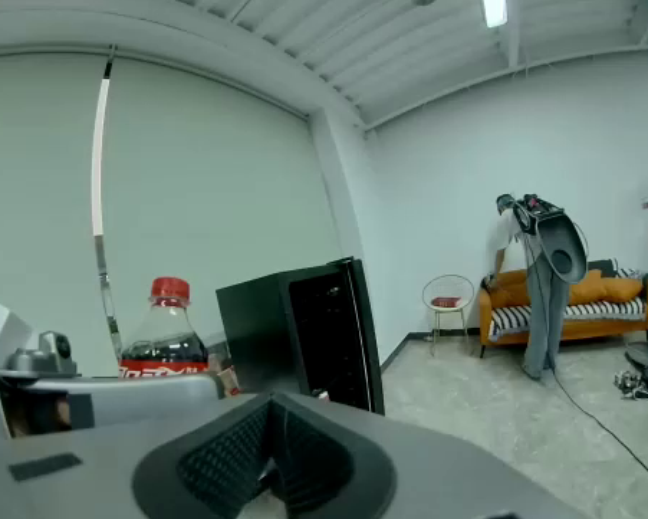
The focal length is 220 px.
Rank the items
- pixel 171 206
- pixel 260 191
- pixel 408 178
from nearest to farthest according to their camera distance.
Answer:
pixel 171 206, pixel 260 191, pixel 408 178

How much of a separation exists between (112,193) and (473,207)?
2961 millimetres

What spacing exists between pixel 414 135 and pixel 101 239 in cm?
305.2

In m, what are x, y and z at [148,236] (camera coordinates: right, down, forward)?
(-0.748, -0.126, 0.758)

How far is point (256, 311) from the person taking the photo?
589 mm

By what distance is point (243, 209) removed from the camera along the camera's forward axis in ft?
4.011

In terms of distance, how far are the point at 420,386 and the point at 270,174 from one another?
6.468ft

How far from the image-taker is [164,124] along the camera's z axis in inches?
35.21

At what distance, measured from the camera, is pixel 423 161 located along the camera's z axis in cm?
246.2

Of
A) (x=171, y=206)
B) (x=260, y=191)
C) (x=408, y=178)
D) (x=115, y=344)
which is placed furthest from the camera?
(x=408, y=178)

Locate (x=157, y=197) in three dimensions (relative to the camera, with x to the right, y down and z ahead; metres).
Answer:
(-0.752, -0.317, 0.820)

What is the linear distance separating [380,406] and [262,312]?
65.2 centimetres

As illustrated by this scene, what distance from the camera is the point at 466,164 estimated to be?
2217mm

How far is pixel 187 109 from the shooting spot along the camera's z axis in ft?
3.360

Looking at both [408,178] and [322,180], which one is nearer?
[322,180]

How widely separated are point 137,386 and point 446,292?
2.808 m

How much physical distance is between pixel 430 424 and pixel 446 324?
162.6cm

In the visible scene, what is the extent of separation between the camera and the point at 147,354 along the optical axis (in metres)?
0.090

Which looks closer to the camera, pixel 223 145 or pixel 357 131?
pixel 223 145

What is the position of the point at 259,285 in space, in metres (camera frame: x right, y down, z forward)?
(-0.177, 0.069, 0.574)

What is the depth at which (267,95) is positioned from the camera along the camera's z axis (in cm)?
162.0

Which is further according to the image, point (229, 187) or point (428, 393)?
point (428, 393)

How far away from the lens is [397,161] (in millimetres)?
2623
